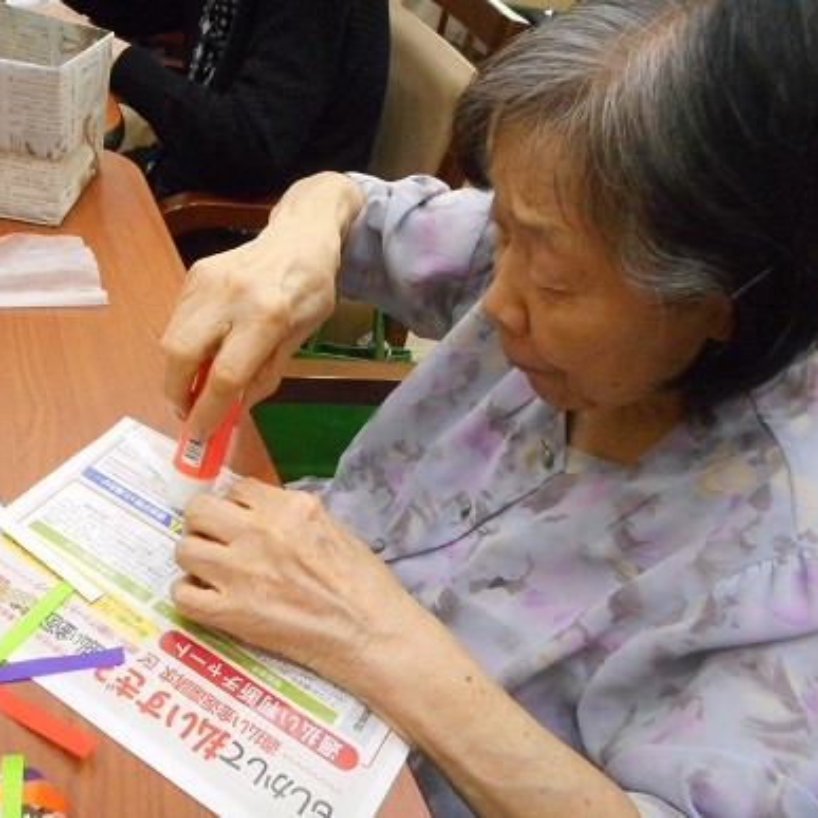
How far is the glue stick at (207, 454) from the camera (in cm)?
48.3
